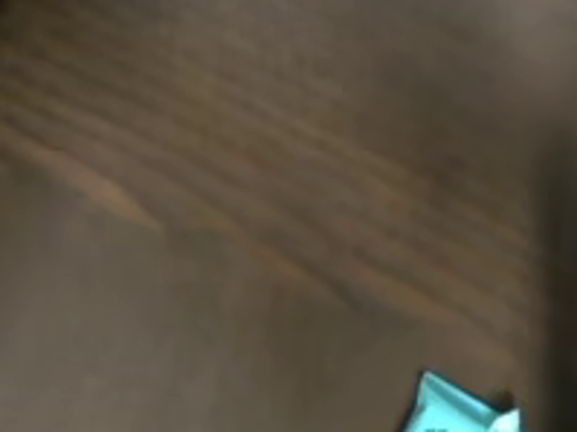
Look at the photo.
Measure the straight-line distance from point (462,334) to point (102,392).
A) 14.1 centimeters
B) 8.0 centimeters
C) 4.6 centimeters
D) 24.8 centimeters
Answer:
A
Measure the straight-line distance from point (352,389) to point (326,39).
A) 15.7 centimeters
B) 28.3 centimeters
Answer:
A
Measure the straight-line distance from point (137,36) to point (76,250).
A) 5.3 centimeters
B) 9.5 centimeters
Answer:
B
Give the range difference of point (326,39) relative to point (102,392).
A) 6.3 centimeters
B) 1.7 centimeters
C) 2.6 centimeters
D) 4.1 centimeters
Answer:
A
How far into the scene is point (172,424), counting from the camera?
A) 36.9 centimeters
B) 23.8 centimeters
Answer:
A
Find the depth of point (137,36).
A) 12.2 centimeters
B) 42.3 centimeters
C) 28.0 centimeters
D) 18.5 centimeters
Answer:
B
Camera distance of point (76,250)?
A) 11.5 centimeters
B) 21.1 centimeters
C) 38.9 centimeters
D) 6.3 centimeters
Answer:
C
